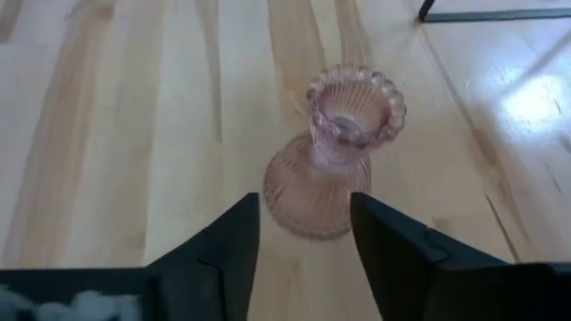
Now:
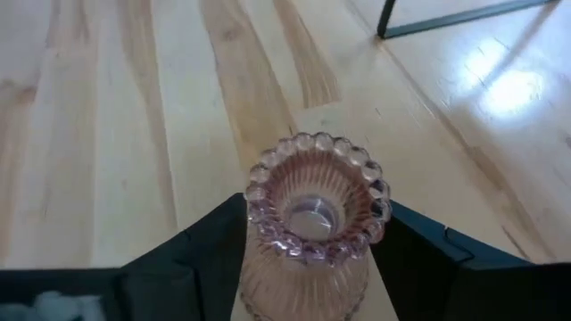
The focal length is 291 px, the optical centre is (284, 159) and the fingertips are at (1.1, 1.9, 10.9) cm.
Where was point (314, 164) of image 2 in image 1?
[354, 91]
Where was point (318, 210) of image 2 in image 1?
[352, 122]
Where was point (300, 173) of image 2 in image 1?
[342, 96]
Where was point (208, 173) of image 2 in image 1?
[252, 108]
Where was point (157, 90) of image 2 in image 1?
[216, 29]
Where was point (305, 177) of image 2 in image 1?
[345, 100]
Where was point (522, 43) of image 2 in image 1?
[552, 54]
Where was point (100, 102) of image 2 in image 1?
[167, 31]
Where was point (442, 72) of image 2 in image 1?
[469, 63]
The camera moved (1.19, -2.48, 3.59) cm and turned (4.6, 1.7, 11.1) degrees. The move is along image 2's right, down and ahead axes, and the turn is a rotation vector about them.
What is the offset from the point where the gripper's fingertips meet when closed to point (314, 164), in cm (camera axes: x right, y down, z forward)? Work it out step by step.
Match in image 1: (354, 91)
Lens distortion: small
Without the rotation = (354, 91) rotated by (-4.6, -1.7, -11.1) degrees = (332, 104)
Parallax in y = 104 − 164 = -60 px
Pixels from centre = 104 − 159 = -55 px
Depth = (focal length × move down − pixels from centre × move ahead) ÷ parallax = (291 × (-2.48) − (-55) × 3.59) ÷ (-60) = (-721.68 − (-197.45)) ÷ (-60) = -524.23 ÷ (-60) = 8.7 cm
Right of the camera = (x − centre x) × depth ÷ focal length = (314 − 284) × 8.7 ÷ 291 = 0.9 cm
Down from the camera = (y − centre y) × depth ÷ focal length = (164 − 159) × 8.7 ÷ 291 = 0.1 cm
Offset = (right, down, depth) − fingertips = (0.9, 0.1, 8.7) − (1.1, 1.9, 10.9) = (-0.2, -1.8, -2.2) cm
Between the fingers? no
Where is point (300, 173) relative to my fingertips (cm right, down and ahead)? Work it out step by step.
Match in image 1: (342, 96)
Lens distortion: small
Without the rotation = (342, 96) rotated by (-4.6, -1.7, -11.1) degrees = (322, 111)
Parallax in y = 111 − 173 = -62 px
Pixels from centre = 111 − 159 = -48 px
Depth = (focal length × move down − pixels from centre × move ahead) ÷ parallax = (291 × (-2.48) − (-48) × 3.59) ÷ (-62) = (-721.68 − (-172.32)) ÷ (-62) = -549.36 ÷ (-62) = 8.9 cm
Right of the camera = (x − centre x) × depth ÷ focal length = (300 − 284) × 8.9 ÷ 291 = 0.5 cm
Down from the camera = (y − centre y) × depth ÷ focal length = (173 − 159) × 8.9 ÷ 291 = 0.4 cm
Offset = (right, down, depth) − fingertips = (0.5, 0.4, 8.9) − (1.1, 1.9, 10.9) = (-0.6, -1.5, -2.0) cm
Between the fingers? no
